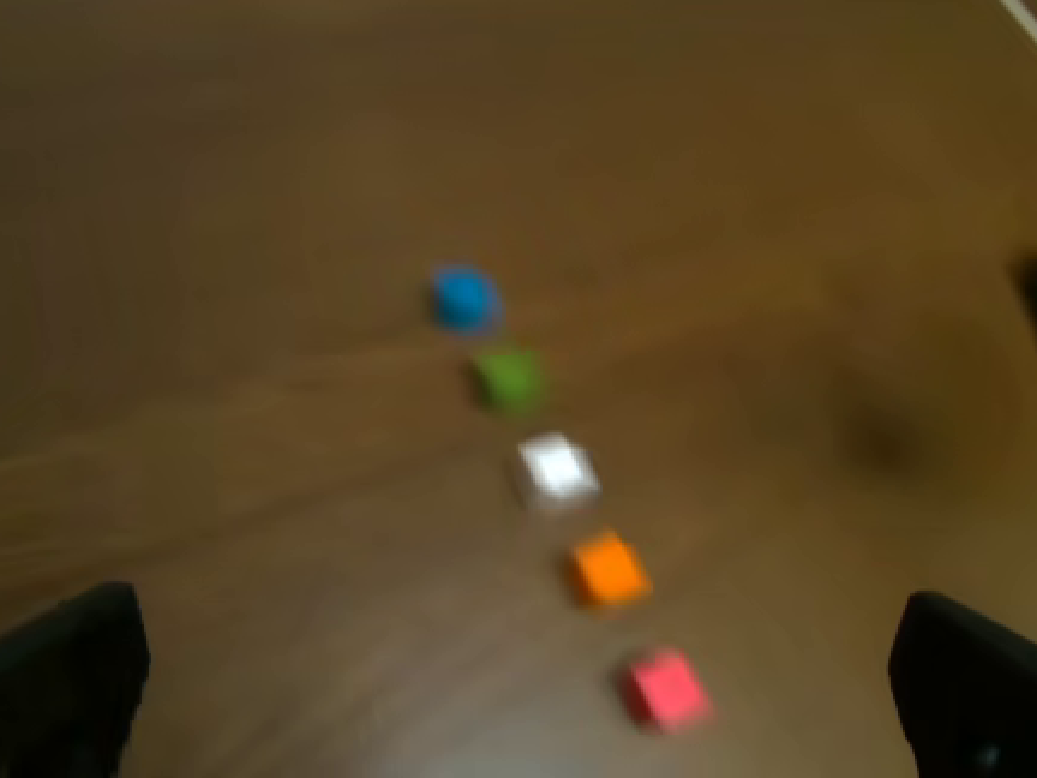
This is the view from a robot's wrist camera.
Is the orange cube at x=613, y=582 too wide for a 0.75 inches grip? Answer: Yes.
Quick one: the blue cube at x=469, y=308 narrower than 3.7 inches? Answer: Yes.
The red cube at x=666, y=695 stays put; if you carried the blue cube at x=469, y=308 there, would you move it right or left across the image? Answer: Right.
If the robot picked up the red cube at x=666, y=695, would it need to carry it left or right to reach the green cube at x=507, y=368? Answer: Left.
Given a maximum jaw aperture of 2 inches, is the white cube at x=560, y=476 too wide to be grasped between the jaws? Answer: No.
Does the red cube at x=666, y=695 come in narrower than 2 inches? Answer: Yes.
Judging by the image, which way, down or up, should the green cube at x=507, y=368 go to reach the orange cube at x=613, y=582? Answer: Down.
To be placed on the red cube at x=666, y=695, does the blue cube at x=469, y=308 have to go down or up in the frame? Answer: Down.
